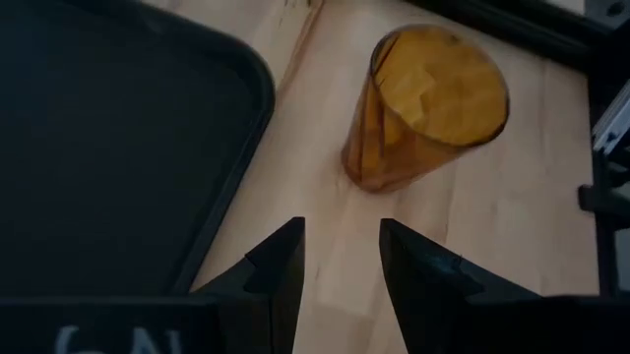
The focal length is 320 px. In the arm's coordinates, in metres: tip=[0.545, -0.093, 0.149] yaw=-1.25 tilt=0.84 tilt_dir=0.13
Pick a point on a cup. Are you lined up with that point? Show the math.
Cup: pixel (421, 106)
Going straight down, the gripper lands at: (292, 292)
Error right in the image ~ 0.082 m
Error up in the image ~ 0.124 m
Image right, in the arm's axes = (cos(yaw), sin(yaw)) = (cos(-1.25), sin(-1.25)) = (0.315, -0.949)
Image up, in the arm's axes = (-sin(yaw), cos(yaw)) = (0.949, 0.315)
Move = error right * image right + error up * image up = 0.082 * (0.315, -0.949) + 0.124 * (0.949, 0.315) = (0.144, -0.039) m
New position = tip + move = (0.545, -0.093) + (0.144, -0.039) = (0.689, -0.132) m
Distance to move = sqrt(0.144**2 + (-0.039)**2) = 0.149 m
Lined up (within 0.02 m)? 0.149 >= 0.02, so no
